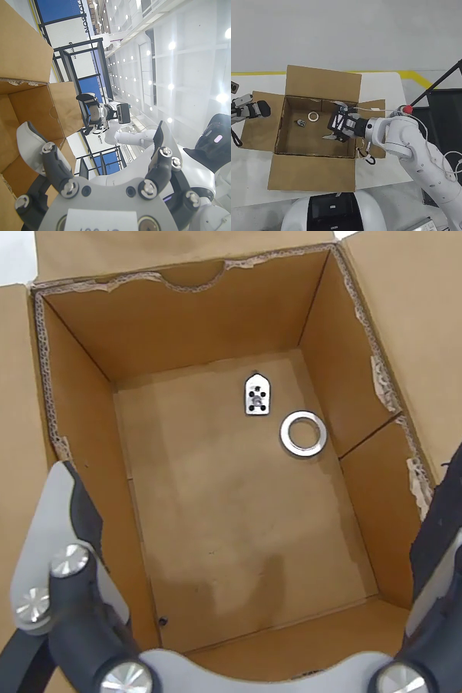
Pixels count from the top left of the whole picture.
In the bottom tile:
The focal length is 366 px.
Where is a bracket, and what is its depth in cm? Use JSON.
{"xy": [255, 394], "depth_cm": 39.2}
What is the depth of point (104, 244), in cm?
26.5
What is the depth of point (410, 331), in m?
0.259
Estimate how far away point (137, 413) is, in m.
0.388
